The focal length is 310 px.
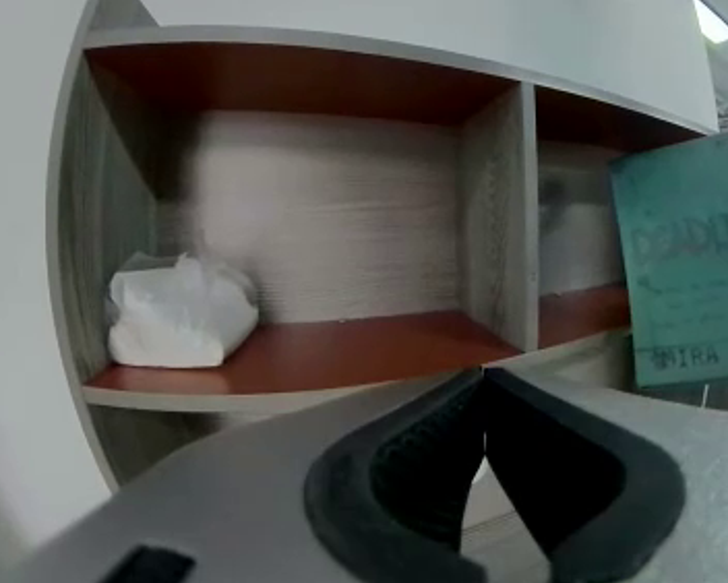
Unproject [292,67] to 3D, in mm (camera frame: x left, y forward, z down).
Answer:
(58, 184, -145)

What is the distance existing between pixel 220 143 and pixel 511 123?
264 mm

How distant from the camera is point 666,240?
18.5 centimetres

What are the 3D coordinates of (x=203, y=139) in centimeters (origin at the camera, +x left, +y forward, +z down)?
(16.0, 28.0, -13.3)

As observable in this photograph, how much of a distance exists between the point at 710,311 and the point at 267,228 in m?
0.393

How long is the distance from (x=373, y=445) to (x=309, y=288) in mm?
256

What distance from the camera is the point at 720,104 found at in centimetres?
180.7

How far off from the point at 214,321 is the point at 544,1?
1.732 ft

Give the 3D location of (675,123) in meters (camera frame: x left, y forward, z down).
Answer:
(-0.314, 0.182, -0.167)

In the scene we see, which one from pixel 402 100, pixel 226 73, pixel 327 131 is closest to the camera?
pixel 226 73

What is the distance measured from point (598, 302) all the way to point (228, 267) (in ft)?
1.262

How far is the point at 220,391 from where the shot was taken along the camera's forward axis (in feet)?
0.649

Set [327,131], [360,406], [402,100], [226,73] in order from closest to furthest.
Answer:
[360,406]
[226,73]
[402,100]
[327,131]

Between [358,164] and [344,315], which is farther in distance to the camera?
[344,315]

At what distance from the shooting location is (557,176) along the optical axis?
0.315 meters

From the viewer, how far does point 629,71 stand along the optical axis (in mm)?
283

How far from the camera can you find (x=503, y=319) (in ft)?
0.776

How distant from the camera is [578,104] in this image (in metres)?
0.188

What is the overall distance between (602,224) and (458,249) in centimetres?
22.9

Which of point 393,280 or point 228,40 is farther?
point 393,280

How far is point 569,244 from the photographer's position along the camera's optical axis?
0.335 meters

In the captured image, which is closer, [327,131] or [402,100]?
[402,100]

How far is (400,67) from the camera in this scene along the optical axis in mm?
173
